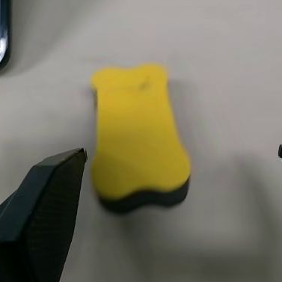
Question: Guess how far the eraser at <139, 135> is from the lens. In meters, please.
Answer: ~0.114 m

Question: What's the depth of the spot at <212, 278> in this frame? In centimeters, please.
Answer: ~10.2 cm

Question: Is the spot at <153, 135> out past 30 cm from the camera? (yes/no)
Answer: no

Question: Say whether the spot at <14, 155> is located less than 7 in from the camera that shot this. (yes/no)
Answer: yes

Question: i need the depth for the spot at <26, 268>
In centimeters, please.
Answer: ~6.3 cm

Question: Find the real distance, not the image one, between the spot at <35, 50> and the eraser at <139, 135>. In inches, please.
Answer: ~3.1 in

